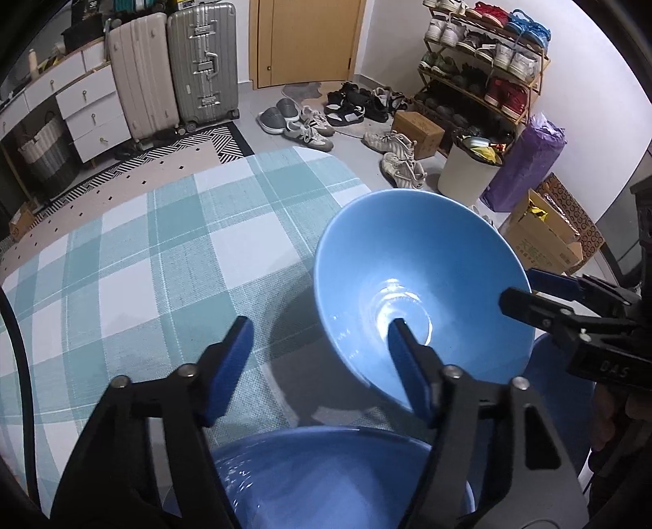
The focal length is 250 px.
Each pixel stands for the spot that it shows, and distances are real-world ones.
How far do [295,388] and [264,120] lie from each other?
1707mm

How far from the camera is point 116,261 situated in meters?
0.240

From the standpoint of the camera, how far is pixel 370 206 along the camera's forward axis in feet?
0.657

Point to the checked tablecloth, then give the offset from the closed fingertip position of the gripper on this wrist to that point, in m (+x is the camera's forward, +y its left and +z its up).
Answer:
(163, 252), offset (0.127, 0.183, 0.038)

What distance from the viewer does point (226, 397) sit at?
0.262ft

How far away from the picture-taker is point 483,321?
0.645 feet

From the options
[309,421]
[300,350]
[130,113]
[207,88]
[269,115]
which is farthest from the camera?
[269,115]

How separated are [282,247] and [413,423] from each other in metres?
0.233

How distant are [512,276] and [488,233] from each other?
49mm

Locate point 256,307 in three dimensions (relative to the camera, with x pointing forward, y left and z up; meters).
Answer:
(0.240, 0.060, -0.053)

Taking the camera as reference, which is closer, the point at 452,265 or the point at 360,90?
the point at 452,265

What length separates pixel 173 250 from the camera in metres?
0.261

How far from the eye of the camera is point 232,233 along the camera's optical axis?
0.936 feet

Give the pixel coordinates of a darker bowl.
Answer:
(327, 480)

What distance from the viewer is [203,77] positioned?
3.859ft

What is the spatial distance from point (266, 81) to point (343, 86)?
759mm

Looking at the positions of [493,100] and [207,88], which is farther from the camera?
[207,88]

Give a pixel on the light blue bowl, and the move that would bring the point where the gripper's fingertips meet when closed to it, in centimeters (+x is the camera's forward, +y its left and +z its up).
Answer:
[423,294], offset (10.6, -10.8, -0.5)

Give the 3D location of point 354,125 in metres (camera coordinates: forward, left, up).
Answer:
(1.551, -0.255, 0.897)

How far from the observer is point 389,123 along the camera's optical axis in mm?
1657
